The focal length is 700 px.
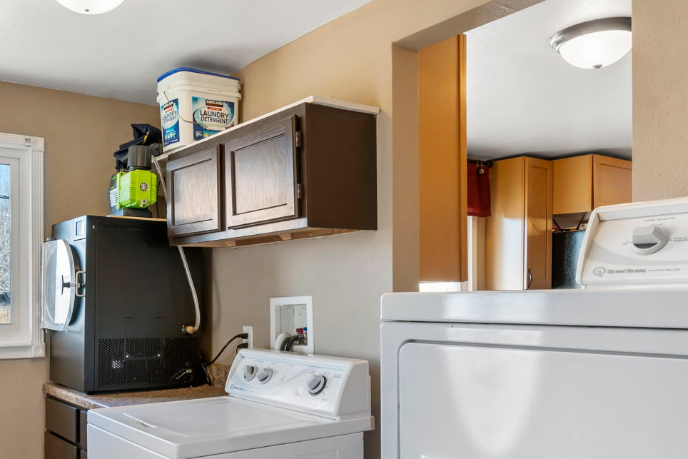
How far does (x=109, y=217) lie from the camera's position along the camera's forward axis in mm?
2879

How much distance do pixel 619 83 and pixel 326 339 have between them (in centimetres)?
225

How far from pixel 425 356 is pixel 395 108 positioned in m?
1.43

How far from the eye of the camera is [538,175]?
5.83 meters

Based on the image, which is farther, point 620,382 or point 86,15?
point 86,15

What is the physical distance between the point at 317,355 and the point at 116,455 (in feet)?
2.72

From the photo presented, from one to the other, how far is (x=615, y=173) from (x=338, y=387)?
4.30m

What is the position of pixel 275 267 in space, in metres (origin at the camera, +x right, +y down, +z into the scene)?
(-0.29, 0.16, 2.88)

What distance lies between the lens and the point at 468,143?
5.22m

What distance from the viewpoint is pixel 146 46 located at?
2.83 meters

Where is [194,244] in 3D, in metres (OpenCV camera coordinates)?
(-0.64, 0.07, 2.89)

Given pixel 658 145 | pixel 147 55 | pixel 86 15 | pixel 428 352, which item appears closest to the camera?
pixel 428 352

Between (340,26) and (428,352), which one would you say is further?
(340,26)

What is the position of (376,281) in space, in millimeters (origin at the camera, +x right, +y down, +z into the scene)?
(101, 186, 2445)

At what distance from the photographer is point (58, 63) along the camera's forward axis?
297 cm

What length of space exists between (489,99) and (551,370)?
3.24 meters

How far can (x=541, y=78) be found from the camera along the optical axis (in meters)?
3.76

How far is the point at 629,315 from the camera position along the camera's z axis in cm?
97

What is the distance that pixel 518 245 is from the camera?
19.3 feet

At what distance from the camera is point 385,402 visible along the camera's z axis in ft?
4.10

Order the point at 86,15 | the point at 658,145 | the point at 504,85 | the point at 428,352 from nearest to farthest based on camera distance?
the point at 428,352
the point at 658,145
the point at 86,15
the point at 504,85

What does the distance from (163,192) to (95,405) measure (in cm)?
115

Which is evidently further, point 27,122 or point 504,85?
point 504,85
